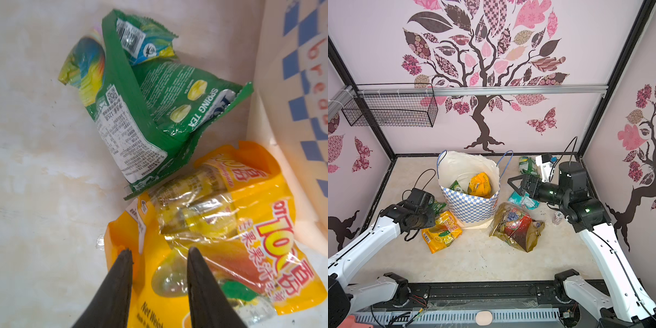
| the orange-yellow packet at (219, 227) lateral displacement relative to the gripper | right 4.0 cm |
| fingertip approach distance the orange-yellow packet at (219, 227) | 2.4 cm |
